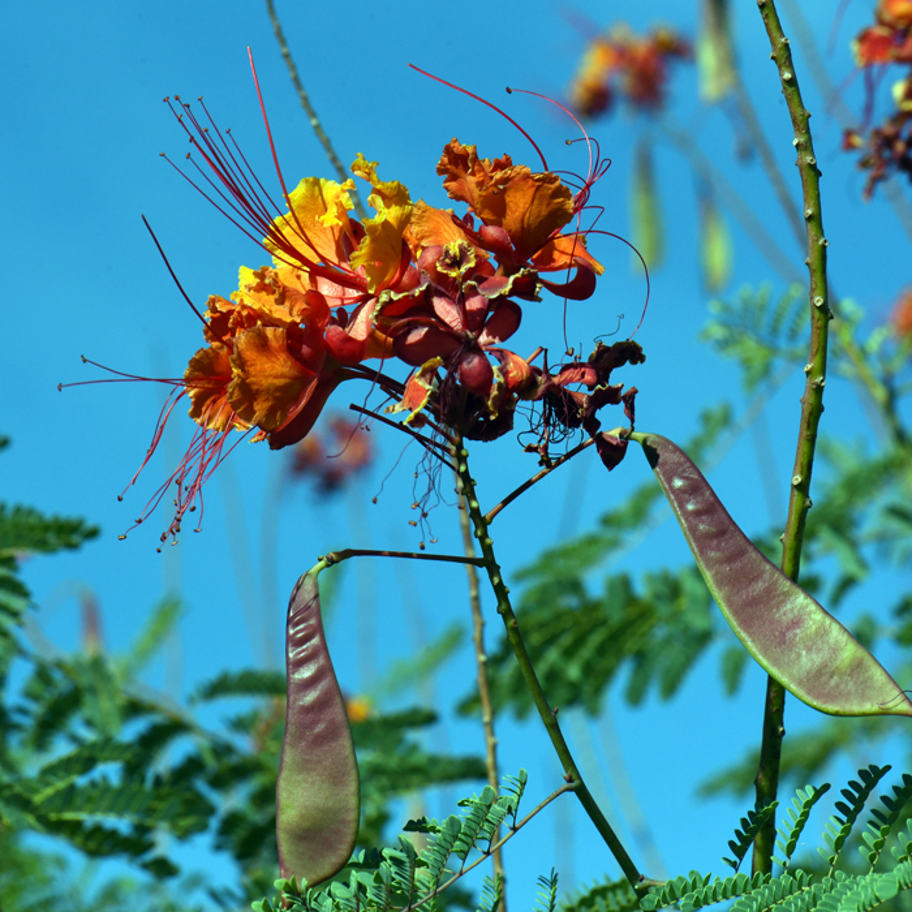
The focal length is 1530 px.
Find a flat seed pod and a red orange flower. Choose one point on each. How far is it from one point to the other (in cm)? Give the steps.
Flat seed pod: pixel (315, 752), depth ≈ 37.6 cm
Red orange flower: pixel (377, 299), depth ≈ 41.2 cm
Gap across the image ≈ 11.6 cm
Depth gap = 41.2 − 37.6 = 3.6 cm
Total distance = √(gap across the image² + depth gap²) = √(11.6² + 3.6²) = 12.1 cm
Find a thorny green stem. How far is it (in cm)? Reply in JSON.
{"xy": [530, 670], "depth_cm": 36.8}
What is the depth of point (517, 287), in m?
0.411
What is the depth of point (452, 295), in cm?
40.4
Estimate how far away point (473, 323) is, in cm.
39.9
